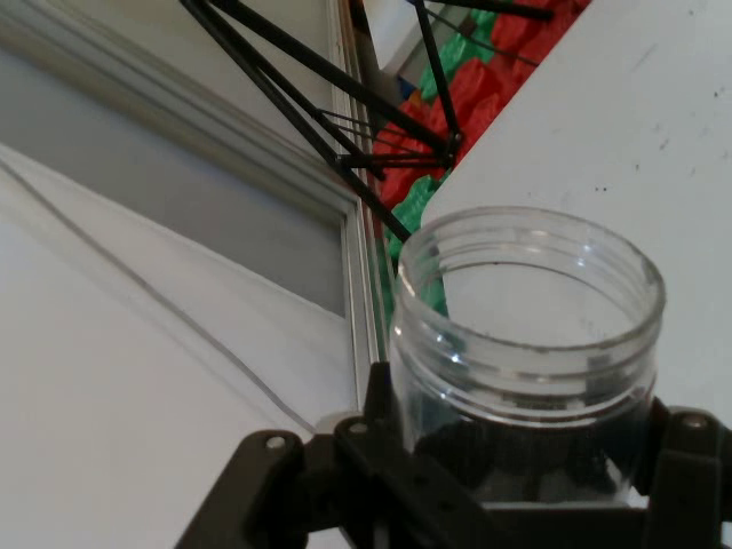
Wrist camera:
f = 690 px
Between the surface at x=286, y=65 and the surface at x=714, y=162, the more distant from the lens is the surface at x=286, y=65.
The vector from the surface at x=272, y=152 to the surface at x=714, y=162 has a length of 76.5 centimetres.
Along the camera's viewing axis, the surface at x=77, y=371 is 65.7 centimetres out.
